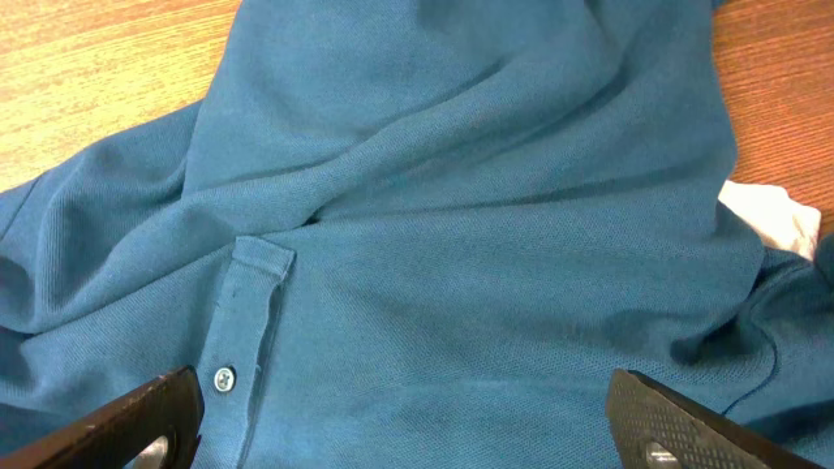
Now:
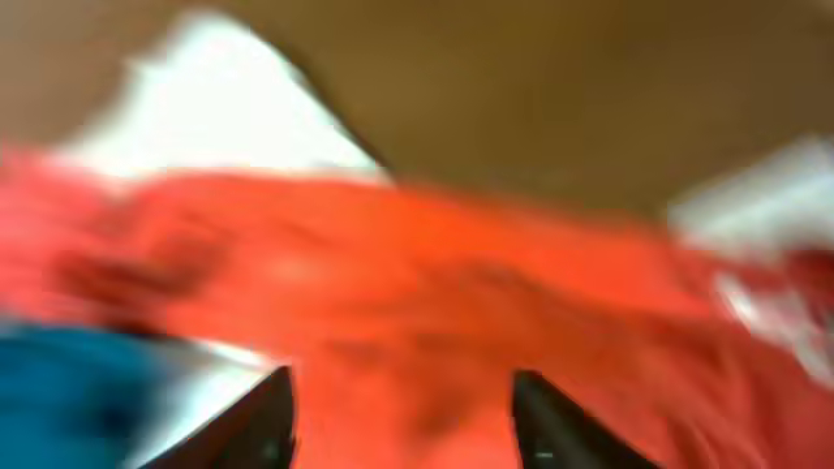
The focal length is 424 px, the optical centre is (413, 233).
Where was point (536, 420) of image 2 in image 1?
on the gripper
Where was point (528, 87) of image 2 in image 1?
out of view
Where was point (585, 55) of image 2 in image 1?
out of view
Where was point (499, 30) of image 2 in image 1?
out of view
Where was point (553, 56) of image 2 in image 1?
out of view
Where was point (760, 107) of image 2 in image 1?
out of view
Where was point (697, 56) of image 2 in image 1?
out of view
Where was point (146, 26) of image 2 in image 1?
out of view
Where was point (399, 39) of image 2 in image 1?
out of view
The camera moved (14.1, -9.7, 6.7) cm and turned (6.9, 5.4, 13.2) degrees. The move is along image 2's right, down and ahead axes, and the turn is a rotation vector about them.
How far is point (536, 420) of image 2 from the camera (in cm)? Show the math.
Same point in image 1: it moves with the camera, so can't triangulate
Depth ≈ 7.9 cm
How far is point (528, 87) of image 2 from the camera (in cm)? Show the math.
Same point in image 1: out of view, so can't triangulate
Depth ≈ 22.6 cm
